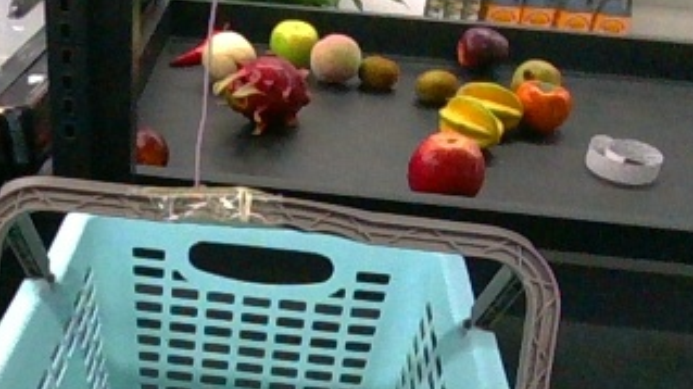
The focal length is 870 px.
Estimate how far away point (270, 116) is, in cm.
126.8
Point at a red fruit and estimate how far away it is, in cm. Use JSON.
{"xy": [268, 94], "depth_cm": 124.2}
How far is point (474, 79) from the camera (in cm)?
155.3
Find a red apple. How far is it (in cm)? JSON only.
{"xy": [446, 161], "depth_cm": 110.2}
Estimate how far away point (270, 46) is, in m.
1.544
